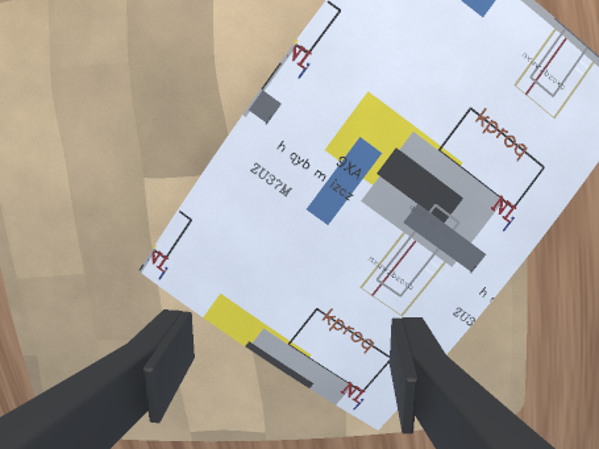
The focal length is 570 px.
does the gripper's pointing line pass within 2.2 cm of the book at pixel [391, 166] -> No
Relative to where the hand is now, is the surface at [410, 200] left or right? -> In this image, the surface at [410, 200] sits on the gripper's right.
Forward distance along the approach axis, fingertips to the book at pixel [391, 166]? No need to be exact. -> Counting only the direction the gripper points, the book at pixel [391, 166] is ahead of the jaw tips by 11 cm.
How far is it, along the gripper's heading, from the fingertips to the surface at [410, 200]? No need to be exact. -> Depth-wise, along the approach, the surface at [410, 200] lies in front of the fingers by 11 cm.
